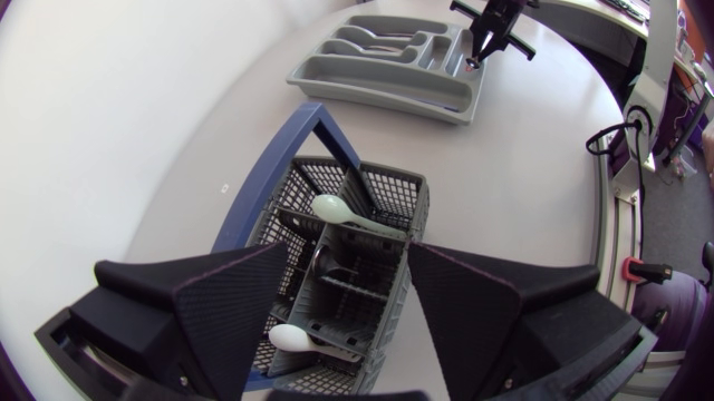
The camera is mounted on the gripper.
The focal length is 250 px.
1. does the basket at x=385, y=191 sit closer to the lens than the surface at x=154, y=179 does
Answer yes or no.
Yes.
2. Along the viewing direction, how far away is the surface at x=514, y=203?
11 inches, roughly.
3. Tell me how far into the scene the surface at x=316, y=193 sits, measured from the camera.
Around 12 inches.
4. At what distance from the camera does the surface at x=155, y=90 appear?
Approximately 19 inches.
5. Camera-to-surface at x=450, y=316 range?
Estimated at 3 inches.
